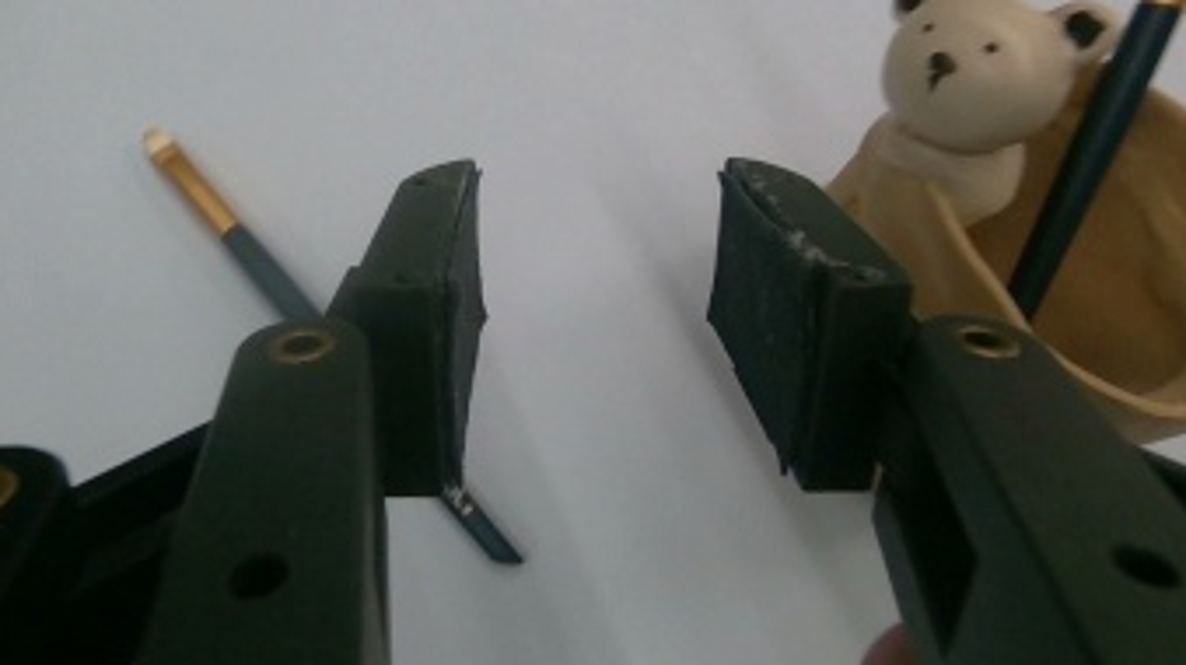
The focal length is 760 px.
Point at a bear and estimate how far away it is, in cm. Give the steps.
Pixel: (984, 57)
Edge pixels: (901, 29), (1044, 123)
Span in the image = sqrt((1044 - 901)^2 + (123 - 29)^2) = 171 px
True span ≈ 2.7 cm
Distance from the camera = focal length * true span / span in the image = 760 * 2.7 / 171 = 12.0 cm
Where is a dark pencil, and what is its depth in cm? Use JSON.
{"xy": [1124, 82], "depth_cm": 13.7}
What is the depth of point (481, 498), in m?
0.175
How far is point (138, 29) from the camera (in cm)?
23.5
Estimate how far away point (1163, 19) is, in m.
0.133
